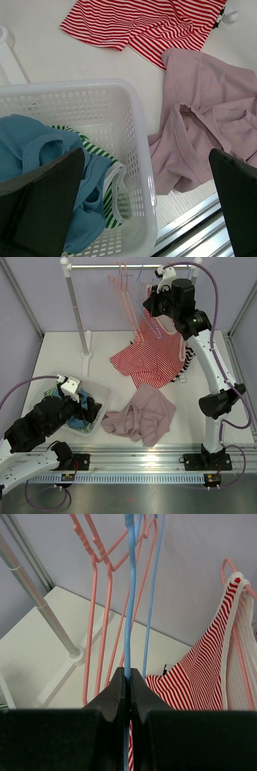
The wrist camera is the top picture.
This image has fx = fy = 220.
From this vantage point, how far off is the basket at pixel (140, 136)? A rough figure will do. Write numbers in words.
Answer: three hundred nineteen millimetres
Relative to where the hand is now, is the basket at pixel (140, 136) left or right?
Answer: left
